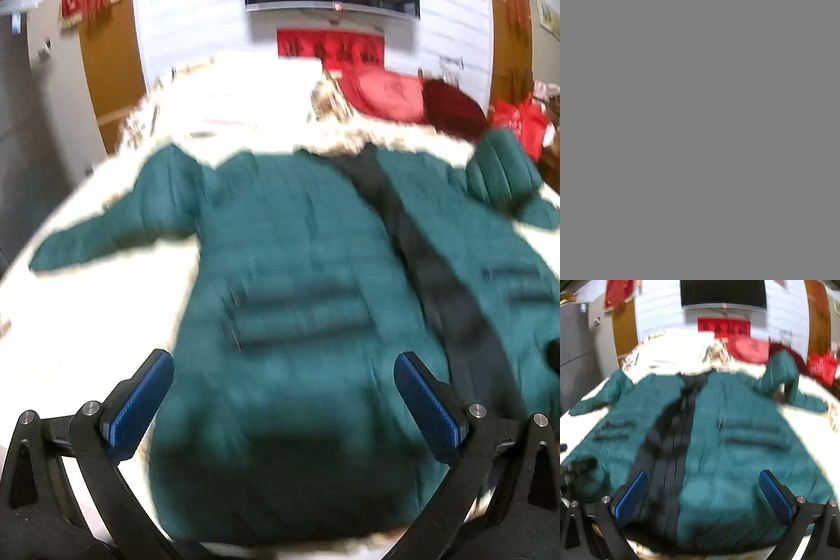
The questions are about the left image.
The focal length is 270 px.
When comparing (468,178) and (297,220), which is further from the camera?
(468,178)

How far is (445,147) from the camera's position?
583mm

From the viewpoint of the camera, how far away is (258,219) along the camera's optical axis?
11.65 inches

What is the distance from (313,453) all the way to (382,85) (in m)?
1.238

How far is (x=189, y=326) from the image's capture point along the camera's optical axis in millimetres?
200

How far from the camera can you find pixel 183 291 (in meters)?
0.262

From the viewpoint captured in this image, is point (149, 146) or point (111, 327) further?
point (149, 146)

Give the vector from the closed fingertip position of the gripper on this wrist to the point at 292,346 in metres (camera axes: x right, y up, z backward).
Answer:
(0.007, -0.010, -0.048)

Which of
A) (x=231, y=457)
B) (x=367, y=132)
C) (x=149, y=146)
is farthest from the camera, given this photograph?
(x=149, y=146)

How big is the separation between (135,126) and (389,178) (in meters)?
0.883

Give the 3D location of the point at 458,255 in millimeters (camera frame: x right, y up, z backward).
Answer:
(191, 27, -237)

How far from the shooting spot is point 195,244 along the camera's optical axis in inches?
12.51

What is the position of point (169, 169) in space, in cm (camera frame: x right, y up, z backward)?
(-14.3, 14.3, -30.3)

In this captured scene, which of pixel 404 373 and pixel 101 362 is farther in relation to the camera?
pixel 101 362

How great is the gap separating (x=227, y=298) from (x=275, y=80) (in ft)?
2.667

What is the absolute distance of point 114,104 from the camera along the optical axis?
0.895 m

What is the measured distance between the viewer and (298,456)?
121 millimetres

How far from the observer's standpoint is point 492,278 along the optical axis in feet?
0.693

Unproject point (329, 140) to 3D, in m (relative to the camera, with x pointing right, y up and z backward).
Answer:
(0.122, 0.340, -0.579)

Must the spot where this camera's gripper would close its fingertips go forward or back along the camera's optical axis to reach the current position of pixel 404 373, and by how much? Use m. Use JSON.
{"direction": "back", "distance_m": 0.038}

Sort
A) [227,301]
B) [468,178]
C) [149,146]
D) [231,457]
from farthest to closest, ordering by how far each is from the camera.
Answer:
[149,146] > [468,178] > [227,301] > [231,457]

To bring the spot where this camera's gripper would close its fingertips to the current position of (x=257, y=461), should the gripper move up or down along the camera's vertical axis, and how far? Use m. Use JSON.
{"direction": "down", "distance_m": 0.064}

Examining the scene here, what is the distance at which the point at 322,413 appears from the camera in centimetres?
13.7

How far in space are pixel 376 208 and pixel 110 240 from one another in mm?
336

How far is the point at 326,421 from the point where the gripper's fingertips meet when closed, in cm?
5.0

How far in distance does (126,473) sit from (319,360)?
0.566ft

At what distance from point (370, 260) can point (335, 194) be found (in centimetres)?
14.1
